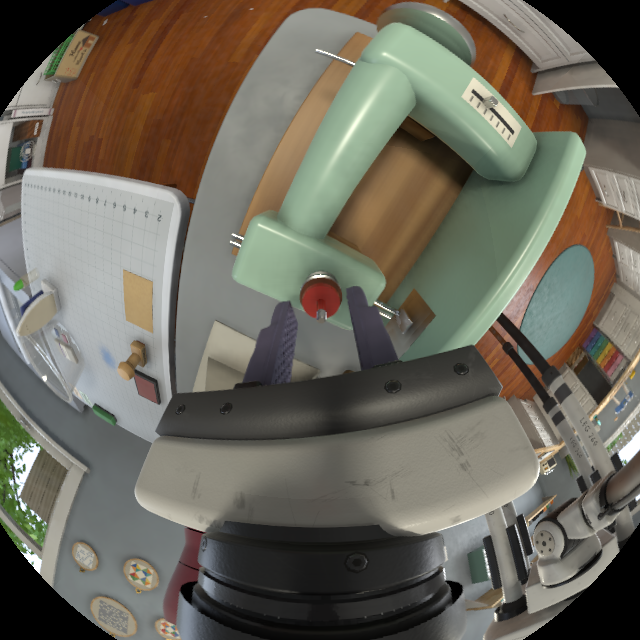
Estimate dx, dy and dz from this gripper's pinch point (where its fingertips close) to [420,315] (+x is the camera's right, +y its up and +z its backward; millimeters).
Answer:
(101, -4, -63)

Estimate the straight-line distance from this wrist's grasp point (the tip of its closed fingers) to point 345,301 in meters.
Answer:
0.042

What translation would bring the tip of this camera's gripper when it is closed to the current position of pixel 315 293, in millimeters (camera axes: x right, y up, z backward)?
(-4, 9, -1)

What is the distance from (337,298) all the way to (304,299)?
0.89 inches

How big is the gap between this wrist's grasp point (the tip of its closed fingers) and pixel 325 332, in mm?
190

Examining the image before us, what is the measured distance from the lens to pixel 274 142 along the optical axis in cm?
20.0

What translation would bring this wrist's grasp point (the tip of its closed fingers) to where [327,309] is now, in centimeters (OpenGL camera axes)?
(0.5, -0.1, -0.8)

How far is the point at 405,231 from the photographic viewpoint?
247 millimetres

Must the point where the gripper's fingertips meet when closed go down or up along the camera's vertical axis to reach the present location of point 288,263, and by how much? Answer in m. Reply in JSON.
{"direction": "up", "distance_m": 0.034}

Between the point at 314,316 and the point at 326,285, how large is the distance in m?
0.025

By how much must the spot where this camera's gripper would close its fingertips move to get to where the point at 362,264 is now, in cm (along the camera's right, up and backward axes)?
(3.3, 3.6, -2.5)

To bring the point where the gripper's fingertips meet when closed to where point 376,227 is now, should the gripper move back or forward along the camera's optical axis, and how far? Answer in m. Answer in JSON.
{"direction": "forward", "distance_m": 0.093}

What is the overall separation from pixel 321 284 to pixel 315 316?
0.080ft

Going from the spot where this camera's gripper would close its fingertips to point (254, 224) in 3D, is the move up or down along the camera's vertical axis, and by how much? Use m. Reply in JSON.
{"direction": "up", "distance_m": 0.062}

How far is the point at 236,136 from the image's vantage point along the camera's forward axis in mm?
192

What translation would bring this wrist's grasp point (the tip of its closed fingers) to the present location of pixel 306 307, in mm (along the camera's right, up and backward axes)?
(-10, 0, -7)

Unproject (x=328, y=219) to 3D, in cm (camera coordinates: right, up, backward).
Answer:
(0.7, 7.7, -16.3)

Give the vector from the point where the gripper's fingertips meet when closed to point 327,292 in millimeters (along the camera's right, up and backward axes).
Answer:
(4, 10, -1)

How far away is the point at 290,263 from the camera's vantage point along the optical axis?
170mm

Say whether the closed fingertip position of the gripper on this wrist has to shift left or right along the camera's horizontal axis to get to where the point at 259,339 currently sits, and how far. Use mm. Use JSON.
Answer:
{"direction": "left", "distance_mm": 32}
